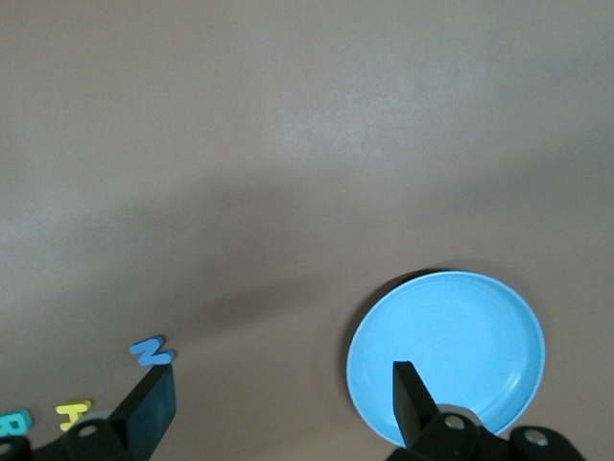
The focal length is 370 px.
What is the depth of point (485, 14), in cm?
33.0
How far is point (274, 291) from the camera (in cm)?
37.5
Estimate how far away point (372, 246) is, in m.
0.37
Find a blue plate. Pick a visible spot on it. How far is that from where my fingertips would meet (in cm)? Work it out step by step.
Where the fingertips would meet: at (284, 367), depth ≈ 16.4 cm
Blue plate: at (470, 335), depth ≈ 38.6 cm
Ahead = object depth − fingertip depth = 38.6 − 16.4 = 22.2 cm
Right of the fingertips ≈ 18.0 cm
Down from the fingertips ≈ 4.8 cm
Total distance = √(ahead² + right² + down²) = √(22.2² + 18.0² + 4.8²) = 29.0 cm
